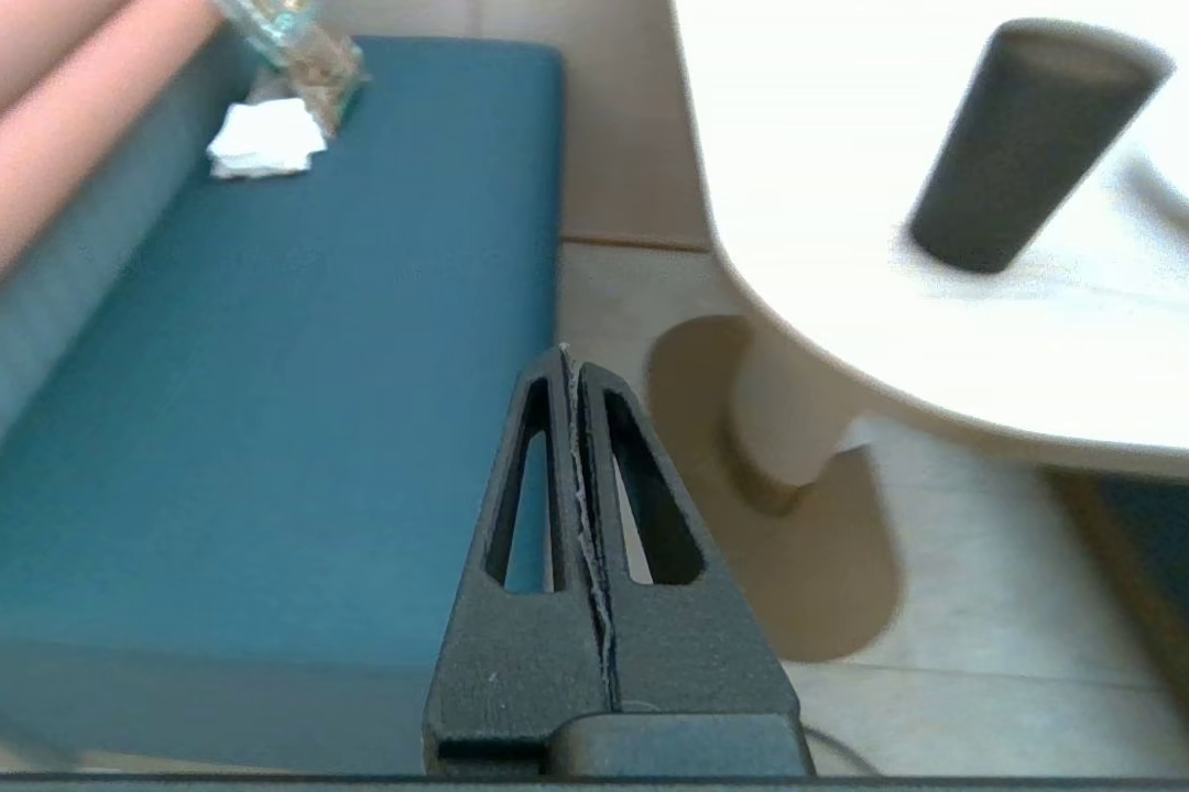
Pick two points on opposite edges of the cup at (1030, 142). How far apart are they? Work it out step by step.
True span ≈ 7.6 cm
Endpoints: (967, 90), (1078, 182)
Span in the image = √((1078 - 967)² + (182 - 90)²) = 144 px
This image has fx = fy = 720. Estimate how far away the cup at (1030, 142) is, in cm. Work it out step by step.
Depth = focal length × true span / span in the image = 720 × 7.6 / 144 = 38.0 cm
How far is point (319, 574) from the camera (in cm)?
59.7
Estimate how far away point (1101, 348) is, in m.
0.384
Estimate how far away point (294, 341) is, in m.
0.776
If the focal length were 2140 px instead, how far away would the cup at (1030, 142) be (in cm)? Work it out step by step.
Depth = focal length × true span / span in the image = 2140 × 7.6 / 144 = 112.9 cm
